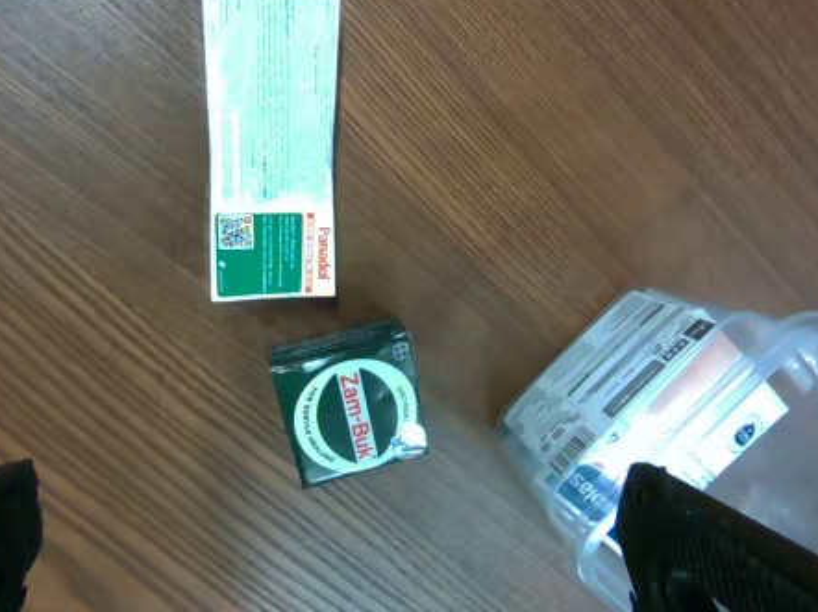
the on-screen vertical direction for getting the green-and-white box at pixel [271, 21] to the small dark green Zam-Buk box at pixel [345, 374] is down
The correct sideways move for the gripper to avoid the green-and-white box at pixel [271, 21] is to the right.
